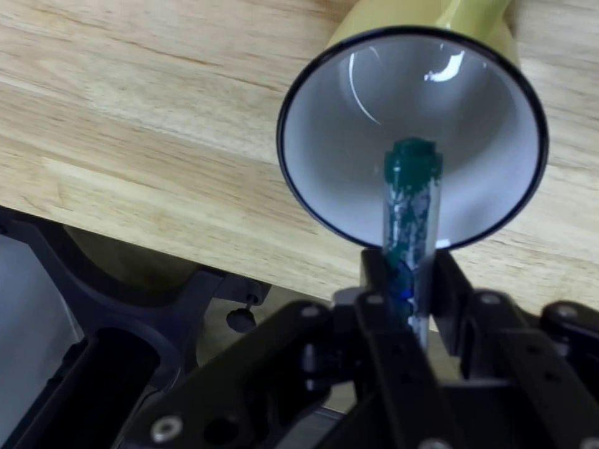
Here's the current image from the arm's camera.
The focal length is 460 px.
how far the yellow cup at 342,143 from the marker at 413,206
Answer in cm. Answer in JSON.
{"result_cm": 7.3}
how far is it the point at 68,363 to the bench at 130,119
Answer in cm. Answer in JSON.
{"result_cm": 189.6}
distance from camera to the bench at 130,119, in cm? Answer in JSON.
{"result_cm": 29.9}
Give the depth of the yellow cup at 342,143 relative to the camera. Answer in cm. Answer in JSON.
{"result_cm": 21.5}
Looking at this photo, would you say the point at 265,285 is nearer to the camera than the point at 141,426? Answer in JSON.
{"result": false}
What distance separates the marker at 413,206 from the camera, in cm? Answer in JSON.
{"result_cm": 15.2}
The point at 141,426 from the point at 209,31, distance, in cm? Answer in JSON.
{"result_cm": 21.3}
